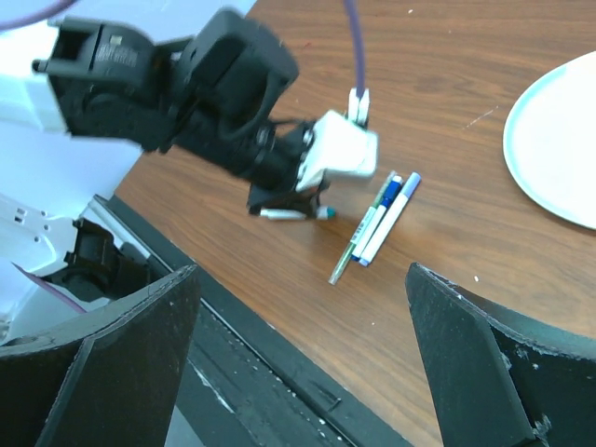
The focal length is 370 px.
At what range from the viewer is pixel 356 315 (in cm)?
39.4

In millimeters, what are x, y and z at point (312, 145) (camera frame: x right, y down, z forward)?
(6, -76, 334)

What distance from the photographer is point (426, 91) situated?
47.3 centimetres

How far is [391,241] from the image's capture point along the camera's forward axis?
0.409 meters

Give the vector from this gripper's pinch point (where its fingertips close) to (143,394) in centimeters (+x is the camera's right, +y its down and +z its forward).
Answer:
(-4.2, 2.7, -5.1)

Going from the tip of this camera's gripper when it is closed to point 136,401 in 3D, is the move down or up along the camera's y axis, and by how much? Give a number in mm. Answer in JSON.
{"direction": "down", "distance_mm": 27}

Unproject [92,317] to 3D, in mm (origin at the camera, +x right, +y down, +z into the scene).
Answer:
(-54, 22, 91)

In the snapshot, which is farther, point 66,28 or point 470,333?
point 66,28

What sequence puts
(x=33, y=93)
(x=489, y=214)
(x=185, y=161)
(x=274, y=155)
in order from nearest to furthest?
(x=33, y=93) < (x=274, y=155) < (x=489, y=214) < (x=185, y=161)

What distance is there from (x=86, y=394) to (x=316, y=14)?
727 millimetres

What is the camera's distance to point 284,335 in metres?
0.424

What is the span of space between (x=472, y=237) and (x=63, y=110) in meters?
0.369

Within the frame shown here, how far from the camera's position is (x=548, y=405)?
0.203ft

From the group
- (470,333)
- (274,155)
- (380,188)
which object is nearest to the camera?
(470,333)

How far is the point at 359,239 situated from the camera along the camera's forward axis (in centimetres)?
42.1

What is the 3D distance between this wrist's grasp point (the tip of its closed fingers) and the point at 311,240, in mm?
310

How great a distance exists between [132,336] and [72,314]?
0.647 metres

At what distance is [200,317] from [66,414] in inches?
17.40

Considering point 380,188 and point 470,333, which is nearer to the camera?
point 470,333

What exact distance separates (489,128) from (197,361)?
0.445 metres

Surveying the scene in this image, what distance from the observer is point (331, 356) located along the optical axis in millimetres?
388

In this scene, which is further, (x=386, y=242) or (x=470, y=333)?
(x=386, y=242)

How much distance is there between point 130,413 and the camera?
91 millimetres

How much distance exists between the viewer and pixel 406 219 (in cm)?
41.2

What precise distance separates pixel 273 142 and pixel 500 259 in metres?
0.243

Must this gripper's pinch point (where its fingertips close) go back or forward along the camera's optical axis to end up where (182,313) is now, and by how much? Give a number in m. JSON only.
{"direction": "back", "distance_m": 0.021}

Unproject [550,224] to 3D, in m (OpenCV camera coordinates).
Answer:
(0.231, -0.004, 0.341)
